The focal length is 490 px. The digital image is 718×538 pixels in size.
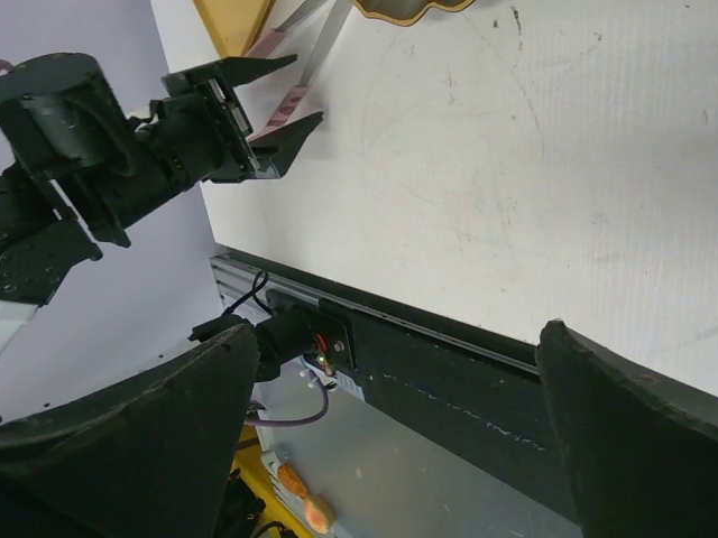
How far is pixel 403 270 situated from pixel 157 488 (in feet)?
1.281

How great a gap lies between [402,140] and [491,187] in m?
0.099

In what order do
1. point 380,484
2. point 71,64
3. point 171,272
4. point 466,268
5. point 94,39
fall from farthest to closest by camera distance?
point 171,272
point 94,39
point 380,484
point 466,268
point 71,64

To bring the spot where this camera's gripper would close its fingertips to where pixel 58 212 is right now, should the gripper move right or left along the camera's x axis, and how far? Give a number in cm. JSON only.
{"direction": "left", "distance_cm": 21.4}

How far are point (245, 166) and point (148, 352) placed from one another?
0.567m

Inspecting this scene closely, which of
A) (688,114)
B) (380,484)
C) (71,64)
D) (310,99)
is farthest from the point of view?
(380,484)

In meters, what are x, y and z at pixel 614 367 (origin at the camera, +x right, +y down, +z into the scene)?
(0.054, 0.021, 0.098)

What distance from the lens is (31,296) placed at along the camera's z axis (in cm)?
36.1

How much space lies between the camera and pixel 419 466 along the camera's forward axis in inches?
22.59

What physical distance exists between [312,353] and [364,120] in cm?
34.3

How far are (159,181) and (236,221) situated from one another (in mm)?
370

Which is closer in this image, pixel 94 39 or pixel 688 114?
pixel 688 114

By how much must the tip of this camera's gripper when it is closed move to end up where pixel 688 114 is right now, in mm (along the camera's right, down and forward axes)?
(162, -101, 92)

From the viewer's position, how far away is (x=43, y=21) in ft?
2.257

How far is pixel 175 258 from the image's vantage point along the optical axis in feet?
2.822

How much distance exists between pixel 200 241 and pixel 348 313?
0.411m

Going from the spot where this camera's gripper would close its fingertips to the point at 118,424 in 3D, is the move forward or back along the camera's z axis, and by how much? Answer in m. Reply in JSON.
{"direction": "back", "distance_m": 0.068}

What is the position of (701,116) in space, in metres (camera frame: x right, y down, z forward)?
(0.178, -0.080, 0.236)

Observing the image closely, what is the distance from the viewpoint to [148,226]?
82.2cm

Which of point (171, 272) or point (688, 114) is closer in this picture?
point (688, 114)

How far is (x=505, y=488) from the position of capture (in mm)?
460

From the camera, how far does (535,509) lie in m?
0.434

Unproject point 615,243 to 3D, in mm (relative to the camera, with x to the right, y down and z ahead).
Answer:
(163, -16, 294)

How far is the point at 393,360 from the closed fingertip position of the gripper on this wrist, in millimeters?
398

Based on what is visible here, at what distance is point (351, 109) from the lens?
0.453m

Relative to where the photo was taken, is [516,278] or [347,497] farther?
[347,497]

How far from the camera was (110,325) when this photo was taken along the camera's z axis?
2.712 feet
